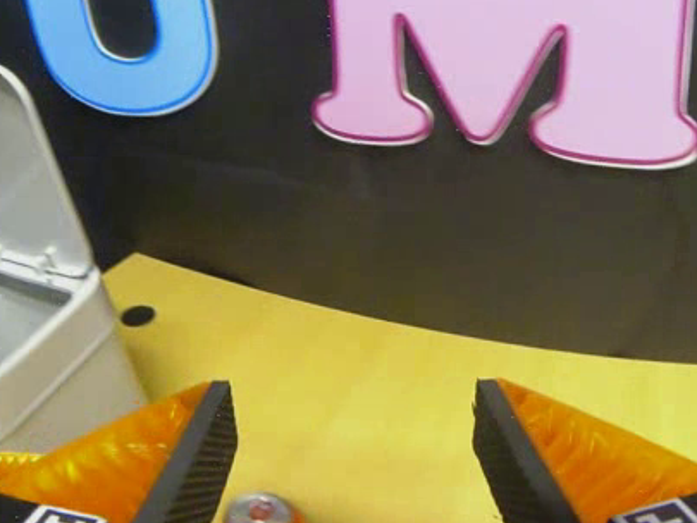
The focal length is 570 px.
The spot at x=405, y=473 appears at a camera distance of 56.8 centimetres.
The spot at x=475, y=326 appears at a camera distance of 70.5 centimetres.
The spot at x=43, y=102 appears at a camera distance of 69.1 centimetres.
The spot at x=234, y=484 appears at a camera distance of 56.8 centimetres.
